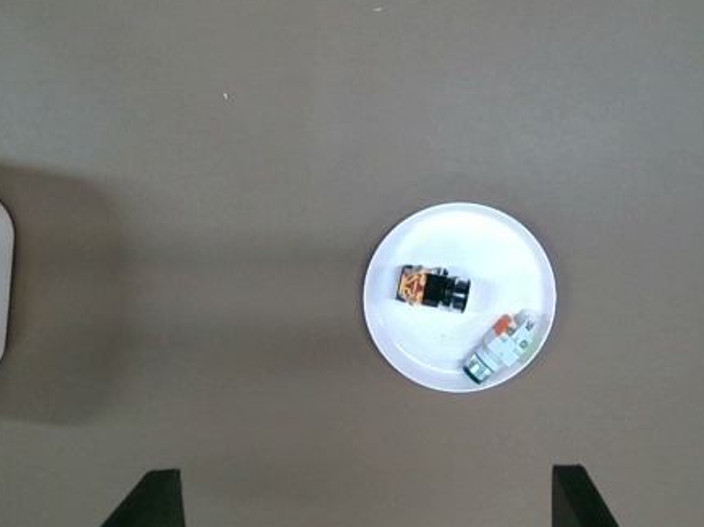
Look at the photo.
Which of the orange switch at pixel (431, 290) and point (62, 479) is the camera farther from? Tell me briefly.
Answer: Point (62, 479), it's more distant.
From where this photo was taken, how far away is point (397, 493)? Tell me briefly.
Answer: Approximately 64.7 centimetres.
Estimate, in the real 3D scene, the distance from the orange switch at pixel (431, 290) to the pale pink plate at pixel (494, 257). Tell me briefly.
Answer: About 7.3 centimetres apart.
Please tell me the depth of the pale pink plate at pixel (494, 257) as seen from the camera. Tell me briefly.
Answer: Around 60.4 centimetres.
Estimate the camera's range to point (227, 8). Tell me briefly.
Answer: Approximately 60.4 centimetres.
Report the depth value at point (471, 471). Tell me briefly.
Answer: I'd say 63.6 centimetres.
Determine whether point (633, 312) is positioned at a distance of less than 93 centimetres from the camera.
Answer: Yes
how far away is point (33, 301) from the camera in this shot
Tell me briefly.
Answer: I'd say 66.1 centimetres.
